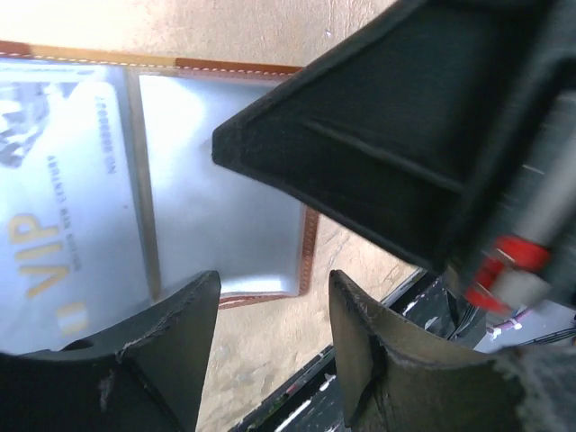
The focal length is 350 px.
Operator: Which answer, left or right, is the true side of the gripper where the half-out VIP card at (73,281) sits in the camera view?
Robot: Left.
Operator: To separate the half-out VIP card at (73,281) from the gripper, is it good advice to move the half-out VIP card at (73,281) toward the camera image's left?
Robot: Yes.
